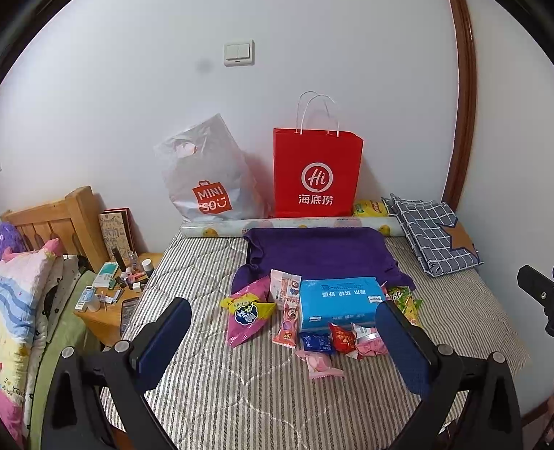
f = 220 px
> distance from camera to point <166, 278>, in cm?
roughly 46.3 centimetres
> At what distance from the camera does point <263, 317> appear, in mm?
roughly 343 millimetres
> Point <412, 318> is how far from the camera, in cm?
roughly 30.7 centimetres
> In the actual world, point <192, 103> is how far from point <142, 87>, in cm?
roughly 20.4 centimetres
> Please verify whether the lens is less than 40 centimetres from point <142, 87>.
no
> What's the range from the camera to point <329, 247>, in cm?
roughly 56.3 centimetres
